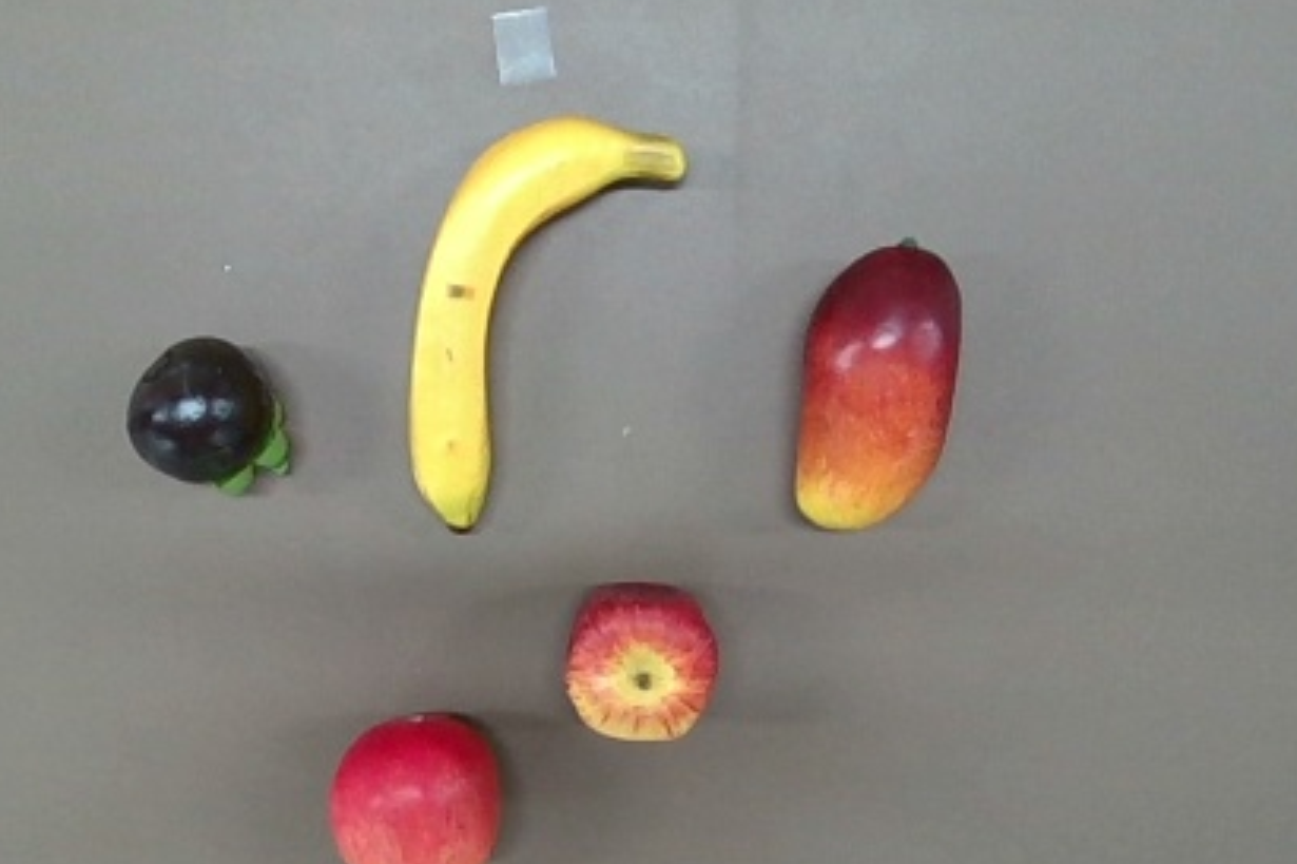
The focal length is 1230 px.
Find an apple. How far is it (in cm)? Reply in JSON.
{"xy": [643, 644], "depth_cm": 51.3}
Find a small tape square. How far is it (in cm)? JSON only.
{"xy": [523, 36], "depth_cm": 52.6}
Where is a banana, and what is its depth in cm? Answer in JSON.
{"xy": [552, 162], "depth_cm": 50.6}
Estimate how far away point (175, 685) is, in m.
0.588
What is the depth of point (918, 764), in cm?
57.8
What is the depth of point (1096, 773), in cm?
57.5
